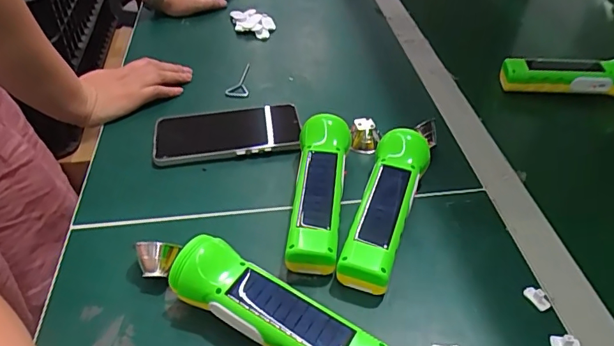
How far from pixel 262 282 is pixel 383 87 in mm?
641

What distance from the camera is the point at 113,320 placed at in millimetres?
363

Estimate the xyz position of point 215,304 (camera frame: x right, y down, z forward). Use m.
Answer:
(-0.065, 0.094, 0.337)

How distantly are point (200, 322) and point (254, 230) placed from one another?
0.119m

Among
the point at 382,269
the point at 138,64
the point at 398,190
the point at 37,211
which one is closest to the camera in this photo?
the point at 382,269

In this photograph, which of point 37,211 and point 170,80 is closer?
point 170,80

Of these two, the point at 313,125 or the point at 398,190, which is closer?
the point at 398,190

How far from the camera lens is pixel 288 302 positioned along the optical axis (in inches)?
13.35

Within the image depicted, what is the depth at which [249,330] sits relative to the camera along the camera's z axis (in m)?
0.330

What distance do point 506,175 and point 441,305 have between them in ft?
0.621

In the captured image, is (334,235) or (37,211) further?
(37,211)

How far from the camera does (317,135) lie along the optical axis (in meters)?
0.491

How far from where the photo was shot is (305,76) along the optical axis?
0.633 metres

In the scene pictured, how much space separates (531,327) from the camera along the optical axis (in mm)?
361

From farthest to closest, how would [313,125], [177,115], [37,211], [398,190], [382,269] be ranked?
[37,211] → [177,115] → [313,125] → [398,190] → [382,269]

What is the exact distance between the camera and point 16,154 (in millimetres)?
669

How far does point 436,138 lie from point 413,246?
143 millimetres

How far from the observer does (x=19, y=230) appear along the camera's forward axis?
0.696 meters

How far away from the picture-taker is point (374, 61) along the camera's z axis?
92.8cm

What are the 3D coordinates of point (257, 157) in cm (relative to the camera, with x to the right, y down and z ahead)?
(-5.3, -1.7, 50.6)

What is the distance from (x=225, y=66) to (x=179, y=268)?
43.1 centimetres

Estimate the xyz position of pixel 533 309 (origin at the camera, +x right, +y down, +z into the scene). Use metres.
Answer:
(0.179, 0.108, 0.372)

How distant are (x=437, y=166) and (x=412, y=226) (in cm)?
9.3
